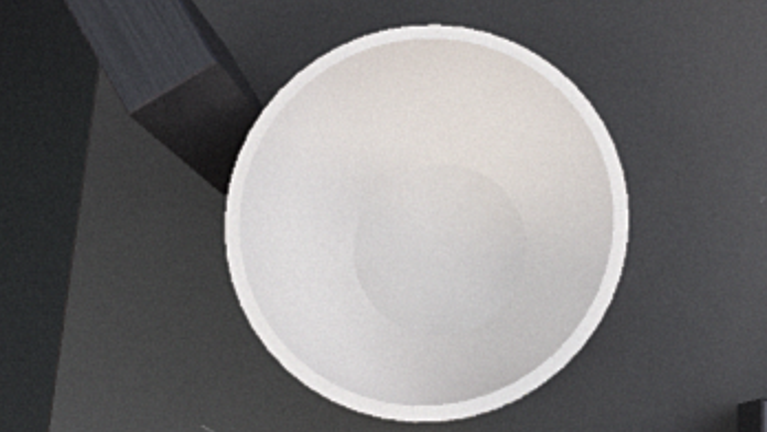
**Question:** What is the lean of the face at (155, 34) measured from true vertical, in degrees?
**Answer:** approx. 90 deg

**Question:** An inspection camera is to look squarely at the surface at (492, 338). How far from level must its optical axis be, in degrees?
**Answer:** approx. 48 deg

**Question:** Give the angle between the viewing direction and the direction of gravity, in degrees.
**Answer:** approx. 14 deg

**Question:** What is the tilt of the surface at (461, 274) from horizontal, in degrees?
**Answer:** approx. 0 deg

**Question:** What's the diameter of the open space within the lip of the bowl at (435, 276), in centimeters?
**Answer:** approx. 11.7 cm

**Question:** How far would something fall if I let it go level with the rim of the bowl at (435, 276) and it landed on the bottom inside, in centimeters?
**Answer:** approx. 5.7 cm

